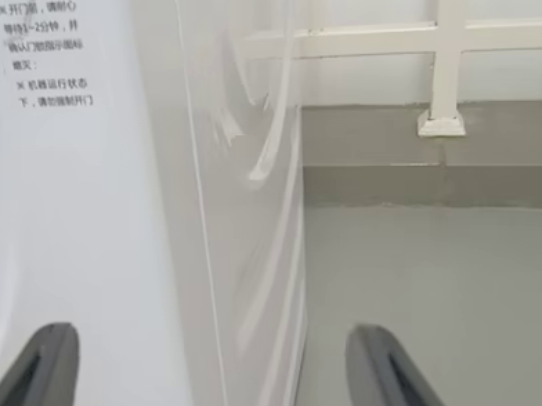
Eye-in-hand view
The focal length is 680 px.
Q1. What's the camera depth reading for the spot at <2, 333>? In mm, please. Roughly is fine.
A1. Somewhere near 301 millimetres.

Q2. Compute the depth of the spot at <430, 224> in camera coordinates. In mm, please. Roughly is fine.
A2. 995 millimetres.

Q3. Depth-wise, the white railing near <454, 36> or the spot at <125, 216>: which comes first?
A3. The nearer one is the spot at <125, 216>.

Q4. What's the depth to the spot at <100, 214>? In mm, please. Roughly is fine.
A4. Depth: 256 millimetres.

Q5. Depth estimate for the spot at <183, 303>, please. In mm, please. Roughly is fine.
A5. Close to 281 millimetres.

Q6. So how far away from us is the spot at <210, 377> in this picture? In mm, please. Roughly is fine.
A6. About 326 millimetres from the camera.

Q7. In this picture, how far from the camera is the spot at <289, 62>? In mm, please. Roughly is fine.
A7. I'd estimate 532 millimetres.

